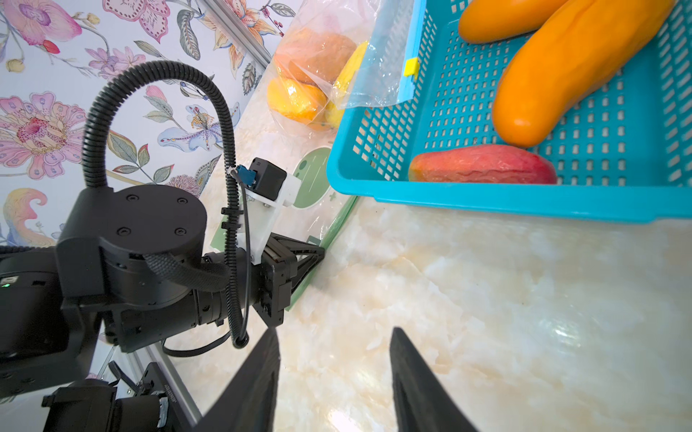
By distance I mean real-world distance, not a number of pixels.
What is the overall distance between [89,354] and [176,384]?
301 millimetres

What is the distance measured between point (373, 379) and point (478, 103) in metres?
0.304

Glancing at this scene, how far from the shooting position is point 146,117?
1.883 feet

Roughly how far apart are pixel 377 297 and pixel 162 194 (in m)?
0.217

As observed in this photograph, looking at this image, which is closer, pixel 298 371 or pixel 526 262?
pixel 526 262

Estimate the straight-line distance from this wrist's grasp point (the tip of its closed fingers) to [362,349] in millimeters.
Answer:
185

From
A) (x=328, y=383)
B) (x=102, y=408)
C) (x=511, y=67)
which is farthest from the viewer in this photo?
(x=102, y=408)

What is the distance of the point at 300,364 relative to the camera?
11.30 inches

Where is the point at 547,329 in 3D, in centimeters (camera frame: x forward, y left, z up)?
(18.6, -16.2, -8.8)

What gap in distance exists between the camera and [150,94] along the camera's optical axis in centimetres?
57.5

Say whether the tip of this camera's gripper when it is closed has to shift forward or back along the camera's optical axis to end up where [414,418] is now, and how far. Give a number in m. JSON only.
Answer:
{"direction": "back", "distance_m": 0.026}

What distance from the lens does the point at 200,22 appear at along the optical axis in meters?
0.627

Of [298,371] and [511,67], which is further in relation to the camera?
[298,371]

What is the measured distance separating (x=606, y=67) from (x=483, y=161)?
11.5 cm

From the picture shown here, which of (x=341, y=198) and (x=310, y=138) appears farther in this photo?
(x=310, y=138)

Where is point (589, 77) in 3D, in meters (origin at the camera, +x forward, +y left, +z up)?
(0.196, -0.205, 0.098)

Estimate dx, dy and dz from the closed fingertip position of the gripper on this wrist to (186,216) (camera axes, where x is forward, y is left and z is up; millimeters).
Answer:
(61, 99, 45)

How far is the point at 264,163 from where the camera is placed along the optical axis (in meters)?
0.211

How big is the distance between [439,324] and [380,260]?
0.280 ft

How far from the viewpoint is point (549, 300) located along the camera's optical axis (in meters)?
0.192

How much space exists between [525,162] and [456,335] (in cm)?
14.9

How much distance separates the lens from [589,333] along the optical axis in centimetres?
17.4

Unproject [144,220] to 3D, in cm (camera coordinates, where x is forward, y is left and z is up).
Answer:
(14.4, 11.5, -0.7)

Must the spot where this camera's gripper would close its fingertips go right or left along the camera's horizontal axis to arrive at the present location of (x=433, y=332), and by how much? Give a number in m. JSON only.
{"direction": "right", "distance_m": 0.089}

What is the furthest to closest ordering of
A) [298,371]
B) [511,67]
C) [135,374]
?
[135,374]
[298,371]
[511,67]

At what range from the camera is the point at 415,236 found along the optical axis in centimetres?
27.1

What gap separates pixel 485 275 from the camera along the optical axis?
222mm
